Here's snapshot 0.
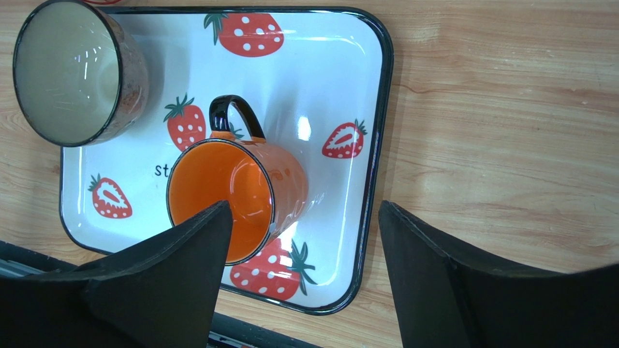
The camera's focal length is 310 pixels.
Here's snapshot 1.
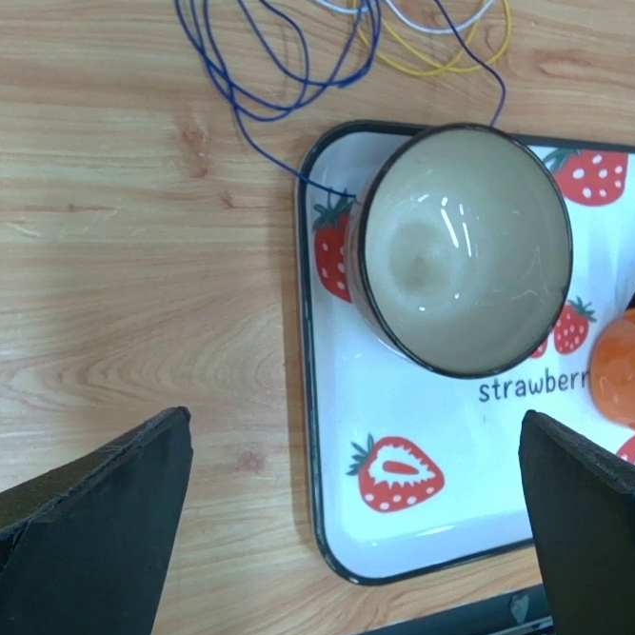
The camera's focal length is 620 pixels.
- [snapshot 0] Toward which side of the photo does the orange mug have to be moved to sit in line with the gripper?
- Right
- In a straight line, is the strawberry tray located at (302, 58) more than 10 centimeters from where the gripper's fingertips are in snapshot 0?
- Yes
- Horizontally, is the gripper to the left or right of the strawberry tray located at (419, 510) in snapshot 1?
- Left
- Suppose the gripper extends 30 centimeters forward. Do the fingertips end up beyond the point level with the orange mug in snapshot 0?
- Yes
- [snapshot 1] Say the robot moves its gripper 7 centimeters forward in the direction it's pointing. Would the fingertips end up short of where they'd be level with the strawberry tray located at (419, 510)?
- Yes
